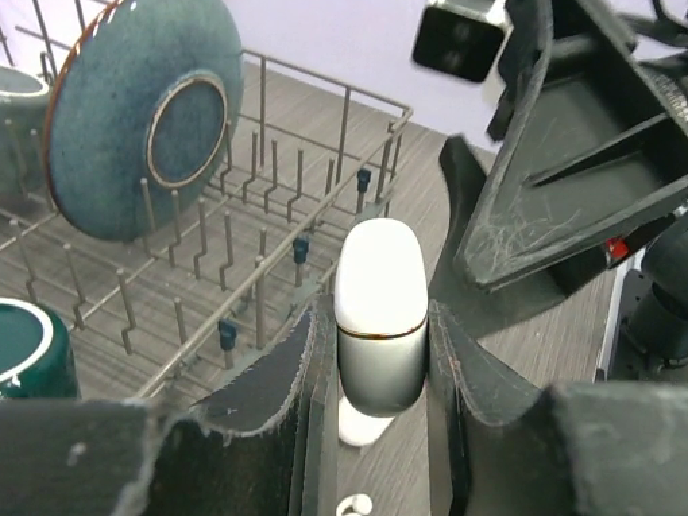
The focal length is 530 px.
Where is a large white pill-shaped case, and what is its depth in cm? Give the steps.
Location: (382, 290)
Edge pixels: (381, 218), (381, 415)
Apparent size = 415 - 218 = 197 px
Real size ≈ 4.8 cm
Distance = focal length * real size / apparent size = 530 * 4.8 / 197 = 12.9 cm
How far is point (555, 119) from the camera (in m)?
0.169
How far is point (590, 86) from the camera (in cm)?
17.8
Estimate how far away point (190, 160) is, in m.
0.429
